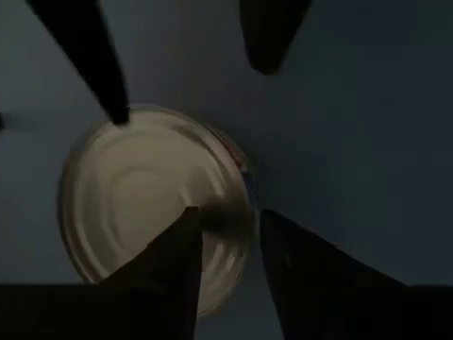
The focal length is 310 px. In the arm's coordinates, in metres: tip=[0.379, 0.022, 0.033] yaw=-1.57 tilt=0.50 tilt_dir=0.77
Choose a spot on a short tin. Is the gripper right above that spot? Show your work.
Short tin: pixel (139, 189)
Where the gripper would land: (237, 224)
Gap right in the picture ≈ -0.039 m
Gap up in the picture ≈ 0.012 m
Picture right, in the arm's axes = (cos(yaw), sin(yaw)) = (cos(-1.57), sin(-1.57)) = (0.001, -1.000)
Picture up, in the arm's axes = (-sin(yaw), cos(yaw)) = (1.000, 0.001)
Move = gap right × picture right + gap up × picture up = -0.039 × (0.001, -1.000) + 0.012 × (1.000, 0.001) = (0.012, 0.039) m
New position = tip + move = (0.379, 0.022) + (0.012, 0.039) = (0.391, 0.061) m
Distance to move = √(0.012² + 0.039²) = 0.041 m
Lined up (within 0.02 m)? 0.041 ≥ 0.02, so no
